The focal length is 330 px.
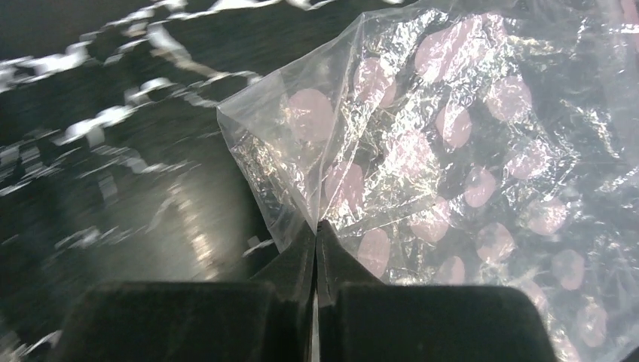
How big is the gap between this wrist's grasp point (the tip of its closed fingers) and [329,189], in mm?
35

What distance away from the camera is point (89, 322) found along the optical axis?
0.031 meters

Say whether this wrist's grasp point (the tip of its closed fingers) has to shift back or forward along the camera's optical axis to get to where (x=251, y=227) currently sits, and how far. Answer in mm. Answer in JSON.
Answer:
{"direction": "forward", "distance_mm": 35}

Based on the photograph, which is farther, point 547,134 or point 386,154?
point 547,134

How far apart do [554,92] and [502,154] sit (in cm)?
5.7

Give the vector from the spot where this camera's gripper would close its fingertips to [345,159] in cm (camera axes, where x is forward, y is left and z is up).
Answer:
(3.3, -1.6, 3.3)

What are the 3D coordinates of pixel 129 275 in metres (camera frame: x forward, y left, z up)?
(0.173, 0.102, -0.049)

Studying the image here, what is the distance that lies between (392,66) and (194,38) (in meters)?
0.110

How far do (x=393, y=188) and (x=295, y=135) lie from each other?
6.4 cm

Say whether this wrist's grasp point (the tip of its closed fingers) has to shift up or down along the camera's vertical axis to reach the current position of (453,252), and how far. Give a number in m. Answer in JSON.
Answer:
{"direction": "down", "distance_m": 0.022}

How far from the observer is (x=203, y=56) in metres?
0.173

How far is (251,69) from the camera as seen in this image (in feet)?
0.584

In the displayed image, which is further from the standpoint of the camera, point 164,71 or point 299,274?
point 164,71

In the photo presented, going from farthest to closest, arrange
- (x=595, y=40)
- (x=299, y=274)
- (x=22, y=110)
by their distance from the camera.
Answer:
(x=595, y=40) → (x=22, y=110) → (x=299, y=274)

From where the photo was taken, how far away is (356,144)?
184 mm

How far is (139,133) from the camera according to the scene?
0.555 ft

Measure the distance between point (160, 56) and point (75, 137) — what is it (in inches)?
2.34

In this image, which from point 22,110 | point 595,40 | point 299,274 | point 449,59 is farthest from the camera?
point 595,40

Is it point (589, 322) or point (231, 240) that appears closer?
point (231, 240)

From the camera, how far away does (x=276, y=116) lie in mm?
176

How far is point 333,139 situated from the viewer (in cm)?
18.1

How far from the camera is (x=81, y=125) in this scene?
16.3 cm

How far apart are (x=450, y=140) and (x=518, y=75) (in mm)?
64

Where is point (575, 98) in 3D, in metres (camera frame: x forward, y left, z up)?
(0.215, -0.170, 0.057)

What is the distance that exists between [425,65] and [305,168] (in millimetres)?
94

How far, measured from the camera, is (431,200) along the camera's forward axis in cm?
19.5

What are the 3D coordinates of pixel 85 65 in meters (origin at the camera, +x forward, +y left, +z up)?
(0.162, 0.118, 0.060)
